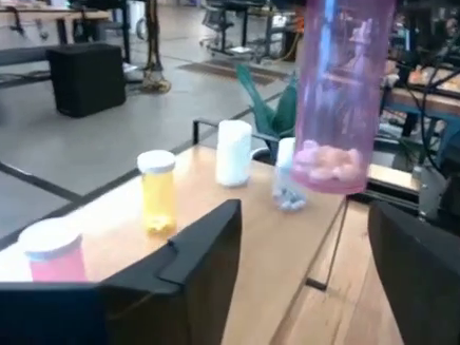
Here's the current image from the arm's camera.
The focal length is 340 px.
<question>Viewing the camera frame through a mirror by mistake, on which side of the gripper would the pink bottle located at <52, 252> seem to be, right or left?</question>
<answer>right</answer>
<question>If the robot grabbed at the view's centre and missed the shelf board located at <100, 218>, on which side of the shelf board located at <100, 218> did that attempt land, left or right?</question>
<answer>right</answer>
